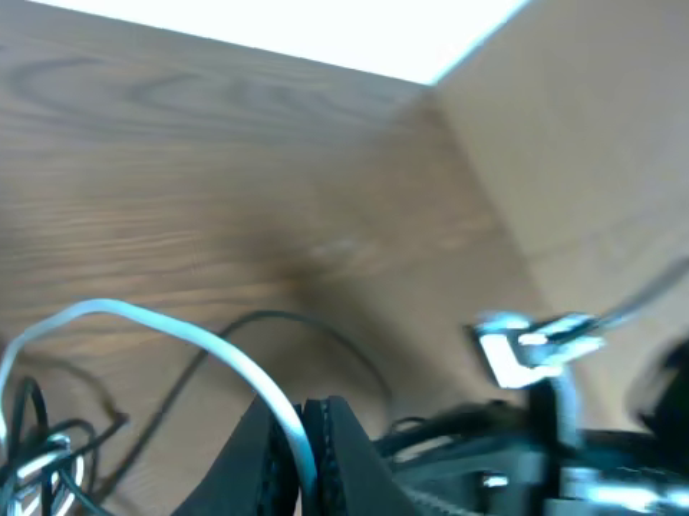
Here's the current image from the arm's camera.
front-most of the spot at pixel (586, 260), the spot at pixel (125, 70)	The spot at pixel (125, 70).
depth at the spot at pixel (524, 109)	34.9 inches.
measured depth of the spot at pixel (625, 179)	32.1 inches.
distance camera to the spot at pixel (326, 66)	29.6 inches.
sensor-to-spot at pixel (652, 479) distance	10.1 inches.
